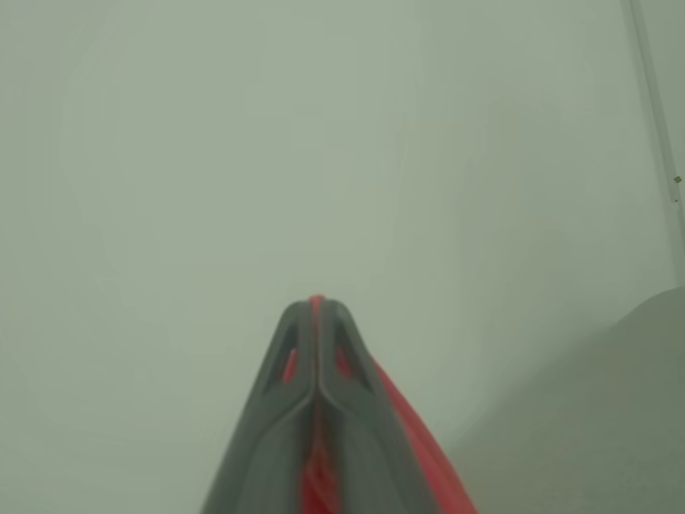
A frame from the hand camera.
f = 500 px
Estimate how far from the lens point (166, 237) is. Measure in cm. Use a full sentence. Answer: The camera depth at point (166, 237) is 59.4cm.
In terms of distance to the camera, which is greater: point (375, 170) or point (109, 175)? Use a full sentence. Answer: From the camera's viewpoint, the farther of point (375, 170) and point (109, 175) is point (375, 170).
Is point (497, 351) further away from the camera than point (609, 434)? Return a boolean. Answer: true
